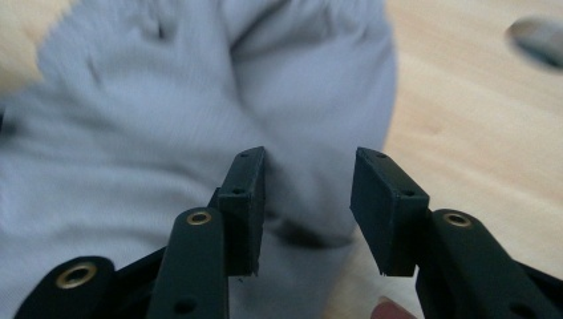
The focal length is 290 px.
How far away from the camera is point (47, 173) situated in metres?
0.111

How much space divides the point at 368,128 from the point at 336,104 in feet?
0.066

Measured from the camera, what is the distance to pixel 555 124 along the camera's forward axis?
0.152 m

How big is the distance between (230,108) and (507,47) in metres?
0.180

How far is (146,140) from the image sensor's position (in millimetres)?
117

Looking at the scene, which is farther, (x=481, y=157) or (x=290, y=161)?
(x=481, y=157)

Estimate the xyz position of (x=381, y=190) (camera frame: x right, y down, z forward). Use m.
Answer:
(0.028, 0.009, 0.079)

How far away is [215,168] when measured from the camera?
0.112 metres

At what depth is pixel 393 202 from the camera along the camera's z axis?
2.85 inches

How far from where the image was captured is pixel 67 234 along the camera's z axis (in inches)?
3.78

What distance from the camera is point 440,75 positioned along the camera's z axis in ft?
0.546

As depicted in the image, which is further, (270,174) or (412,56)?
(412,56)

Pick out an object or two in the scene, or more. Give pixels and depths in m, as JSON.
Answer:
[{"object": "garment", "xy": [166, 120], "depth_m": 0.117}]

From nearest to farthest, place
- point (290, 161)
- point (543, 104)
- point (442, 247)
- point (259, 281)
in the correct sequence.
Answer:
point (442, 247), point (259, 281), point (290, 161), point (543, 104)

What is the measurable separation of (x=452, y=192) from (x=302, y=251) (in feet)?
0.268

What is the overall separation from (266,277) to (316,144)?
6.1 centimetres

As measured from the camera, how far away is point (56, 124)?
0.418ft

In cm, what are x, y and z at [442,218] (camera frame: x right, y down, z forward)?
(3.9, 1.4, 7.0)
